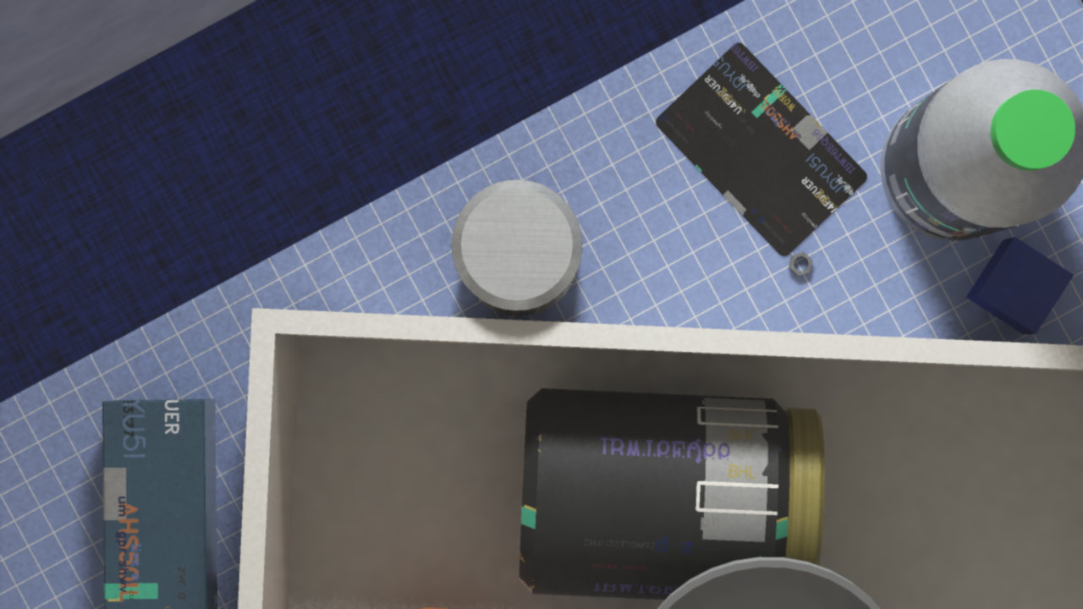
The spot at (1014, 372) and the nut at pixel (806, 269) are 0.10 metres apart.
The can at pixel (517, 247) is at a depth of 1.10 metres.
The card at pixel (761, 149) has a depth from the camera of 1.24 metres.
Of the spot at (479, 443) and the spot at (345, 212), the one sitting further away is the spot at (345, 212).
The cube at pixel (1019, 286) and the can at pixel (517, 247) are 0.24 metres apart.
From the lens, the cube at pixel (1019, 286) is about 1.20 metres away.
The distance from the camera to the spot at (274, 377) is 1.12 metres.
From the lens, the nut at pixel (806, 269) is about 1.23 metres away.
